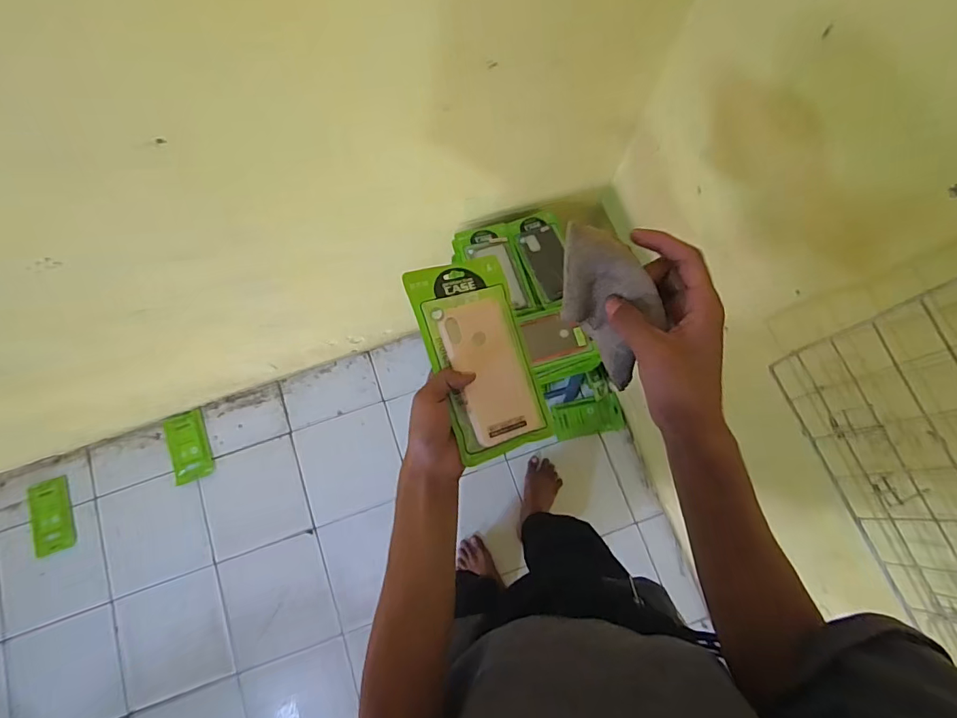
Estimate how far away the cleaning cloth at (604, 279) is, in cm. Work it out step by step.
Edge pixels: (573, 222), (622, 390)
Real size ≈ 14.1 cm
Size in the image = √((622 − 573)² + (390 − 222)²) = 175 px
Focal length ≈ 480 px
Distance from the camera = focal length × real size ÷ size in the image = 480 × 14.1 ÷ 175 = 38.7 cm
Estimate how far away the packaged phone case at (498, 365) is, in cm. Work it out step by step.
Edge pixels: (448, 264), (510, 450)
Real size ≈ 21.1 cm
Size in the image = √((510 − 448)² + (450 − 264)²) = 196 px
Distance from the camera = focal length × real size ÷ size in the image = 480 × 21.1 ÷ 196 = 51.7 cm
